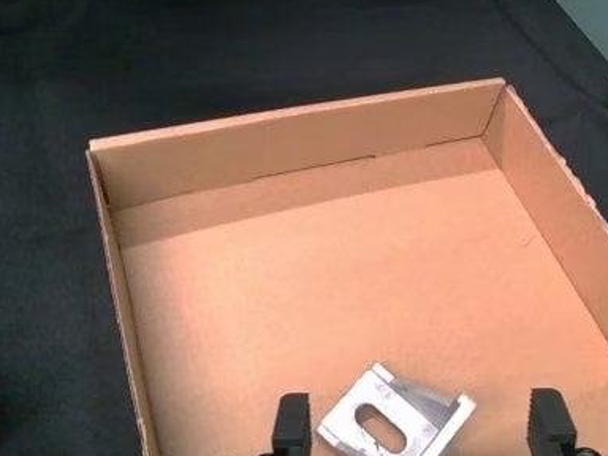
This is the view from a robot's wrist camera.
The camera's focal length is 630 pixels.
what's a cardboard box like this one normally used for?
it's normally used for storing or carrying things.
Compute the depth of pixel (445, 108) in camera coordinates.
30.9 centimeters
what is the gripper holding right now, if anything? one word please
nothing
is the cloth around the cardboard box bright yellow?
no, the cloth is dark, close to black.
